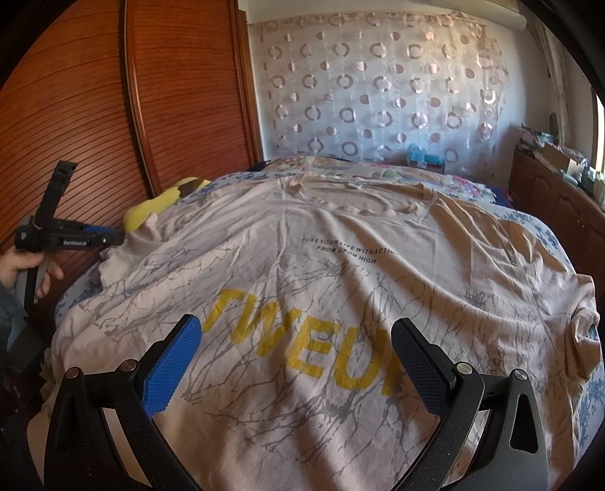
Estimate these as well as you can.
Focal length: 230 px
Give the pixel coordinates of the beige T-shirt. -> x=340, y=287
Is point x=173, y=198 nearer the camera than point x=393, y=220, or is it the reverse? -> point x=393, y=220
From the camera's viewpoint, is point x=182, y=266 closer in than point x=183, y=178? -> yep
